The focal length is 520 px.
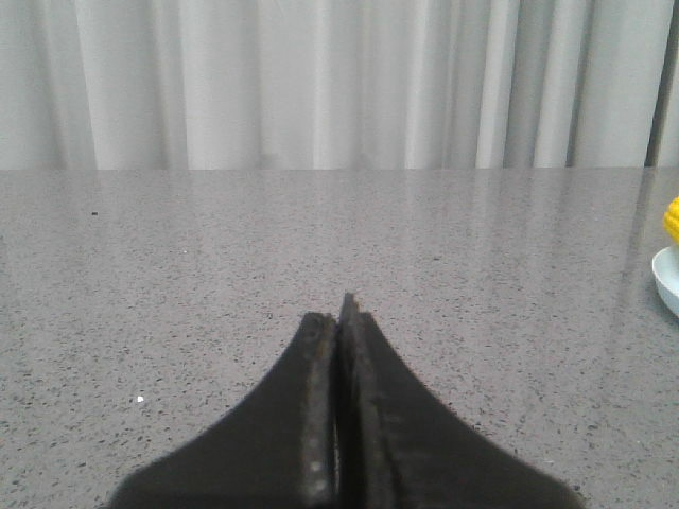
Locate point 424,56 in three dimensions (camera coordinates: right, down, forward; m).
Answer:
(0.113, -0.233, 0.697)

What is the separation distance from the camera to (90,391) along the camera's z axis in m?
0.267

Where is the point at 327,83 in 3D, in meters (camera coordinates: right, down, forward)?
(-0.018, -0.200, 0.707)

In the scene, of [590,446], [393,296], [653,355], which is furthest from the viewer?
[393,296]

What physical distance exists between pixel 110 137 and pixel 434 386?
622 mm

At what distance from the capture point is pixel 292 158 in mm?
761

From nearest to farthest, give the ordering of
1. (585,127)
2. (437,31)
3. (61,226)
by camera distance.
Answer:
(61,226) < (437,31) < (585,127)

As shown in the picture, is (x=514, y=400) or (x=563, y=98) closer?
(x=514, y=400)

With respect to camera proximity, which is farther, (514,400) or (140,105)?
(140,105)

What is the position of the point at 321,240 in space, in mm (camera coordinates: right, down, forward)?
(-17, 8, 471)

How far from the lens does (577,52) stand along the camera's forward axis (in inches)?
28.09

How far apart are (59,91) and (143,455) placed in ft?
2.164

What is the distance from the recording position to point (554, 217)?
0.532 m

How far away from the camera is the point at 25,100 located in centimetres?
71.9

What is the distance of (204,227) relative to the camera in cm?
50.4

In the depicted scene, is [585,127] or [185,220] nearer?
[185,220]

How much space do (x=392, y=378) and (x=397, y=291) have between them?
28.7 cm

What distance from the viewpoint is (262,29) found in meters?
0.709

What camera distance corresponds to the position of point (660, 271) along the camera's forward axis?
0.361 meters

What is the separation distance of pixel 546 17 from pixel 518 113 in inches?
5.09

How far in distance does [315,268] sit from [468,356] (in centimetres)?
15.3

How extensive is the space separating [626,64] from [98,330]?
2.401 feet

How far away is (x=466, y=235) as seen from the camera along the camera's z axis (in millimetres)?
481
